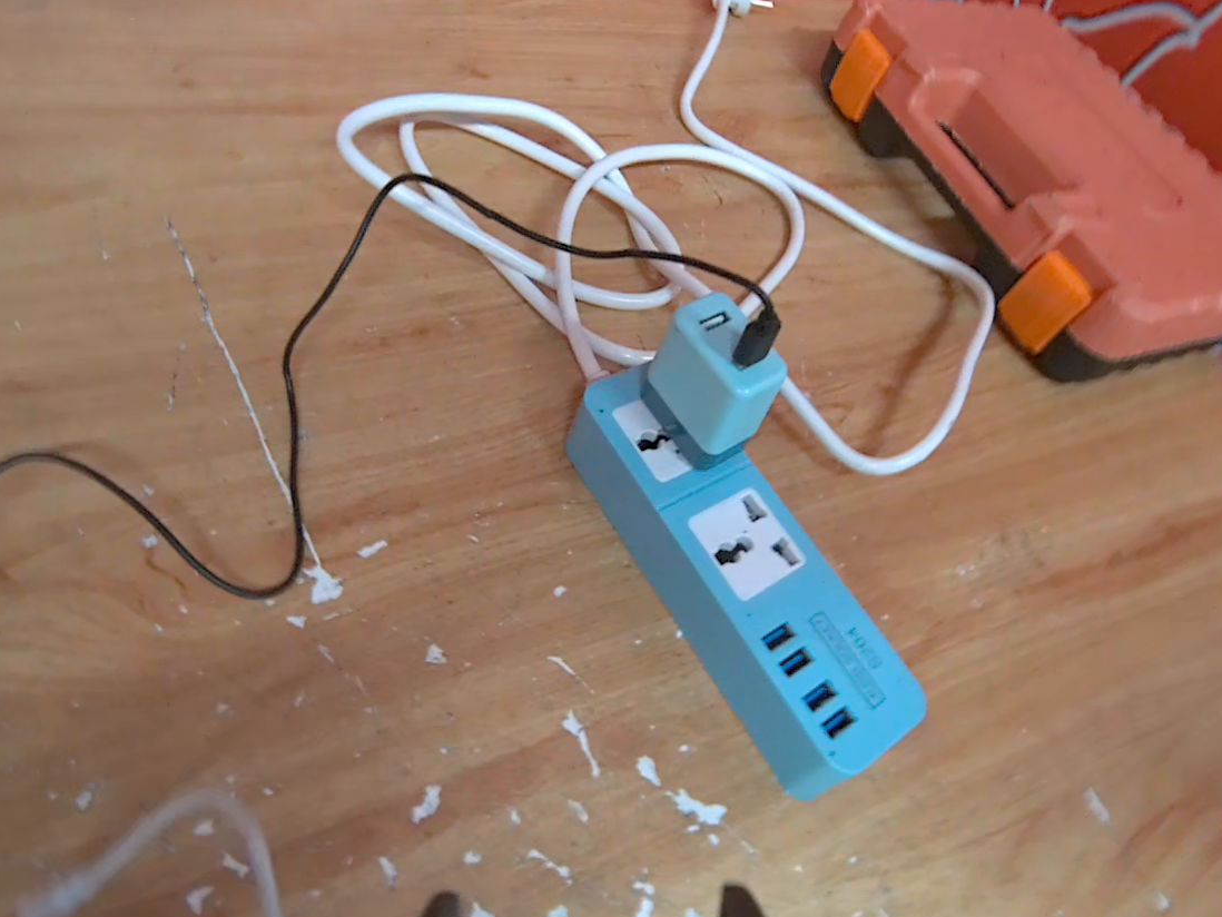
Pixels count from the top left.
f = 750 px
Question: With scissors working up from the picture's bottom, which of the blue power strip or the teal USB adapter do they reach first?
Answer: the blue power strip

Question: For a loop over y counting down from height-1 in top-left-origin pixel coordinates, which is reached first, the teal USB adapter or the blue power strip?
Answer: the blue power strip

